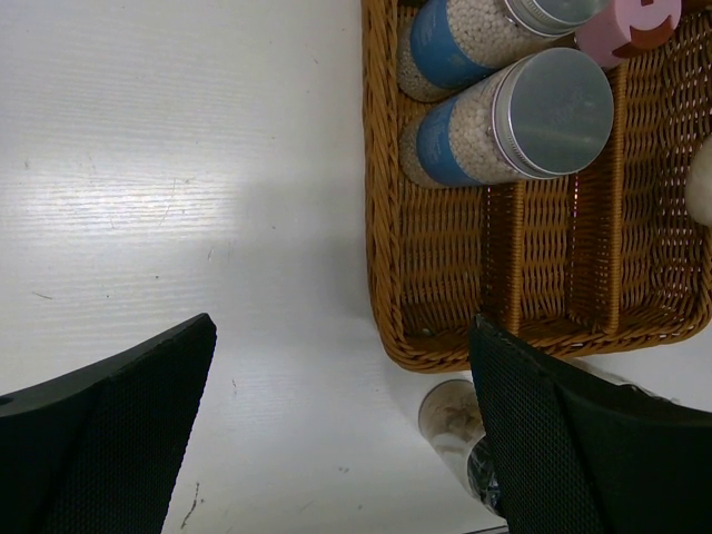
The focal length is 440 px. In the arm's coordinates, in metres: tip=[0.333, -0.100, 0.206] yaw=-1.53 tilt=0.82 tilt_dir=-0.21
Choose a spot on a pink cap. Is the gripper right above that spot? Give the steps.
Pink cap: pixel (629, 28)
Where the gripper would land: (285, 269)
Error right in the image ~ 0.186 m
Error up in the image ~ 0.149 m
Image right, in the arm's axes = (cos(yaw), sin(yaw)) = (cos(-1.53), sin(-1.53)) = (0.041, -0.999)
Image up, in the arm's axes = (-sin(yaw), cos(yaw)) = (0.999, 0.041)
Move = error right * image right + error up * image up = 0.186 * (0.041, -0.999) + 0.149 * (0.999, 0.041) = (0.156, -0.180) m
Target = tip + move = (0.333, -0.100) + (0.156, -0.180) = (0.489, -0.280) m
Distance to move = sqrt(0.156**2 + (-0.180)**2) = 0.238 m
Lined up (within 0.02 m)? 0.238 >= 0.02, so no
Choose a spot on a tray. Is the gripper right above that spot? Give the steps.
Tray: pixel (590, 261)
Where the gripper would land: (285, 269)
Error right in the image ~ 0.246 m
Error up in the image ~ 0.007 m
Image right, in the arm's axes = (cos(yaw), sin(yaw)) = (cos(-1.53), sin(-1.53)) = (0.041, -0.999)
Image up, in the arm's axes = (-sin(yaw), cos(yaw)) = (0.999, 0.041)
Move = error right * image right + error up * image up = 0.246 * (0.041, -0.999) + 0.007 * (0.999, 0.041) = (0.017, -0.245) m
Target = tip + move = (0.333, -0.100) + (0.017, -0.245) = (0.350, -0.345) m
Distance to move = sqrt(0.017**2 + (-0.245)**2) = 0.246 m
Lined up (within 0.02 m)? 0.246 >= 0.02, so no
